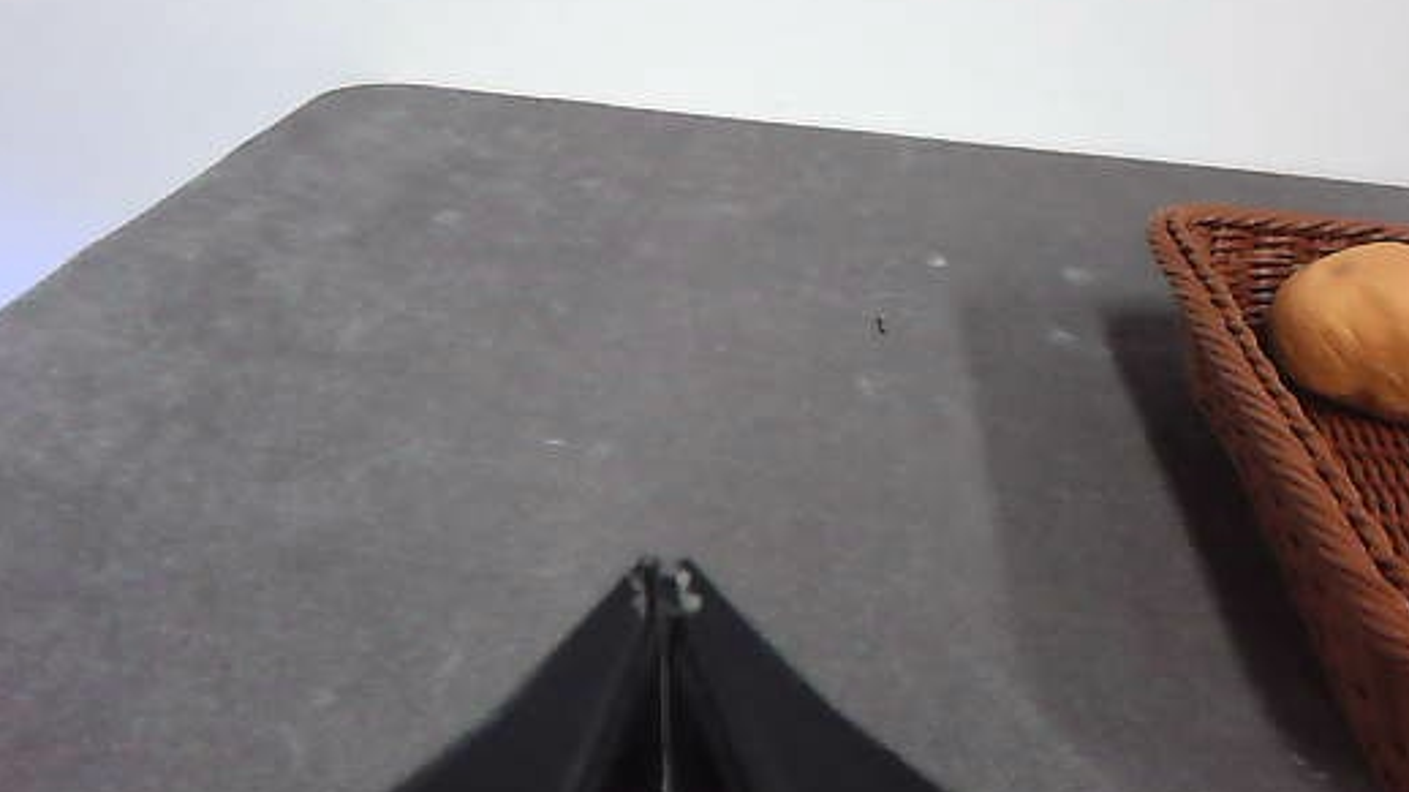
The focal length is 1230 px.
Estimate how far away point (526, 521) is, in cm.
37.3
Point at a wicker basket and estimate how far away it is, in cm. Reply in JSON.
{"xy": [1385, 583], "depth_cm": 27.6}
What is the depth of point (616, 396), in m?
0.444
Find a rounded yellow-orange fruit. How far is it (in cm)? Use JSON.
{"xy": [1396, 330], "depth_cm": 41.9}
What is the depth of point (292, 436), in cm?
40.5
